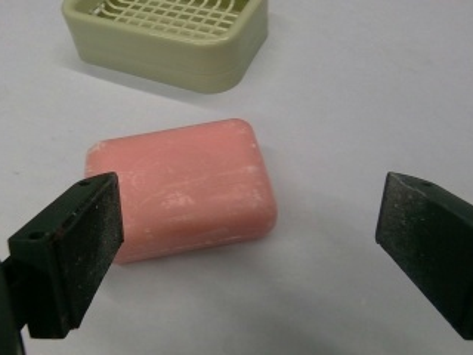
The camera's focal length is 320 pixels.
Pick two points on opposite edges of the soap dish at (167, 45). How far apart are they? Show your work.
Actual size: about 12.2 cm
Edge pixels: (76, 46), (260, 46)
Apparent size = 260 - 76 = 184 px
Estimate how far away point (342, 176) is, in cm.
16.1
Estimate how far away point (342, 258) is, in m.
0.139
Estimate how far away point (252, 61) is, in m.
0.212
